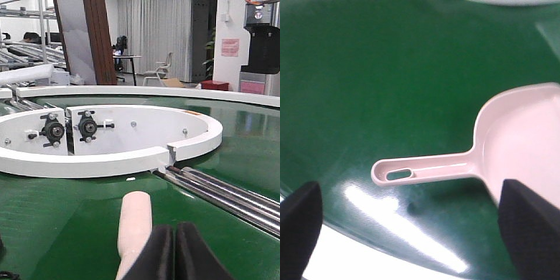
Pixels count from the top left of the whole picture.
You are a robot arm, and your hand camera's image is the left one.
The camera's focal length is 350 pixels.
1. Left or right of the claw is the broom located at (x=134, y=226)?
For the broom located at (x=134, y=226), it's left.
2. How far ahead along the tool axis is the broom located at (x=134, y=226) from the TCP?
I'd say 24 centimeters.
